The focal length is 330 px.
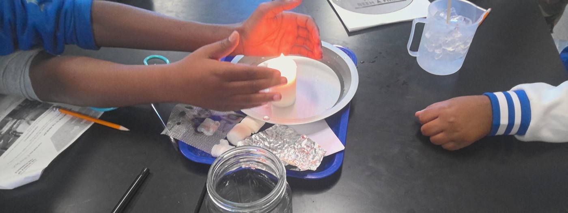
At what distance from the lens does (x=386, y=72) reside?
2.41 feet

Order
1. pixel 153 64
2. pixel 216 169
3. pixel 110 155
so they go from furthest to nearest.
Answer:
pixel 153 64 → pixel 110 155 → pixel 216 169

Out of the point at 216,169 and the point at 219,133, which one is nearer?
the point at 216,169

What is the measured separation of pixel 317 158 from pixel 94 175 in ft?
1.23

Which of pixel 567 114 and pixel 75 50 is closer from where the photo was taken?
pixel 567 114

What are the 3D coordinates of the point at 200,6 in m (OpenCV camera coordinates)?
(-0.23, -0.28, 0.94)

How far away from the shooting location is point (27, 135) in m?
0.61

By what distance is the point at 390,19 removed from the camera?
33.9 inches

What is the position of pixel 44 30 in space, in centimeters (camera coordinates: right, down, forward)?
(-45, -14, 63)

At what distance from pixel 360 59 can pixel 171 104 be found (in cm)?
43

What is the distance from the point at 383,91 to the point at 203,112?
37 cm

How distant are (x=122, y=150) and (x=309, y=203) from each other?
345mm

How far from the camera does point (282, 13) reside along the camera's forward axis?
76 centimetres

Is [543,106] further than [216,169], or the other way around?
[543,106]

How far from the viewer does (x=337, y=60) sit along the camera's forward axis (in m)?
0.75

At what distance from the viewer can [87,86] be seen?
0.63 meters

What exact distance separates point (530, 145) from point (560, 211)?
0.41 ft

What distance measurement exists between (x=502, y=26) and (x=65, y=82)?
0.98 m

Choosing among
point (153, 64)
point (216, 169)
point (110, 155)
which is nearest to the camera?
point (216, 169)

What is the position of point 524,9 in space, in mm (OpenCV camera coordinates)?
(614, -247, 854)

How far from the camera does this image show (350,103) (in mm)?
672

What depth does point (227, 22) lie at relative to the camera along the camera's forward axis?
887 mm

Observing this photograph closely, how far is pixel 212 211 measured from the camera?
50cm
